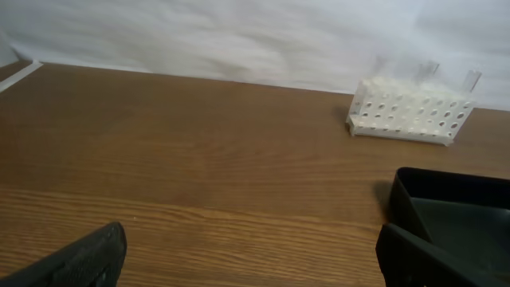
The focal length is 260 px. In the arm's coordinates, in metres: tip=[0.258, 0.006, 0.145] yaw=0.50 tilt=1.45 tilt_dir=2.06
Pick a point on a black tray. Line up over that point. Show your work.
Black tray: pixel (449, 206)
Spot straight below the gripper: below the picture
Error right in the picture ≈ 0.262 m
Error up in the picture ≈ 0.175 m
Picture right, in the arm's axes = (cos(yaw), sin(yaw)) = (cos(0.50), sin(0.50)) = (0.878, 0.479)
Picture up, in the arm's axes = (-sin(yaw), cos(yaw)) = (-0.479, 0.878)
Move = error right × picture right + error up × picture up = 0.262 × (0.878, 0.479) + 0.175 × (-0.479, 0.878) = (0.146, 0.279) m
Goal = tip + move = (0.258, 0.006) + (0.146, 0.279) = (0.404, 0.285) m
Length of the move = √(0.146² + 0.279²) = 0.315 m
Lined up already (within 0.02 m)? 0.315 ≥ 0.02, so no
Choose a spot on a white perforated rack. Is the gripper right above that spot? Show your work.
White perforated rack: pixel (402, 110)
Spot straight below the gripper: below the picture
Error right in the picture ≈ 0.251 m
Error up in the picture ≈ 0.332 m
Picture right, in the arm's axes = (cos(yaw), sin(yaw)) = (cos(0.50), sin(0.50)) = (0.878, 0.479)
Picture up, in the arm's axes = (-sin(yaw), cos(yaw)) = (-0.479, 0.878)
Move = error right × picture right + error up × picture up = 0.251 × (0.878, 0.479) + 0.332 × (-0.479, 0.878) = (0.061, 0.412) m
Goal = tip + move = (0.258, 0.006) + (0.061, 0.412) = (0.319, 0.418) m
Length of the move = √(0.061² + 0.412²) = 0.416 m
Lined up (within 0.02 m)? 0.416 ≥ 0.02, so no
